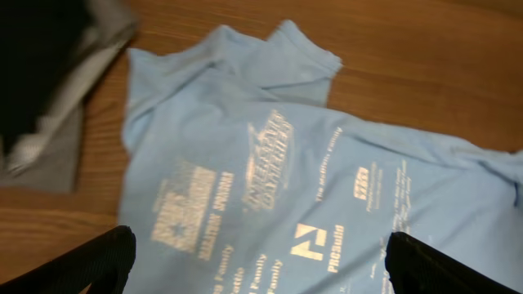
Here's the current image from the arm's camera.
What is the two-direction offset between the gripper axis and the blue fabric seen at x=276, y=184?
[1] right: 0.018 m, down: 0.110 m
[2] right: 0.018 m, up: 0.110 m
[1] right: 0.018 m, down: 0.110 m
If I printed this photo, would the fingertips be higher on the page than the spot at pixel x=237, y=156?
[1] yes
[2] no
[2] no
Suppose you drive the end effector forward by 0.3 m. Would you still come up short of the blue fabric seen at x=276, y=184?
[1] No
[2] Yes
[1] No
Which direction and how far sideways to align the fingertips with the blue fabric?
right: 0.018 m
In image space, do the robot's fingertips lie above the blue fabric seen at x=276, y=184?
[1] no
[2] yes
[1] no
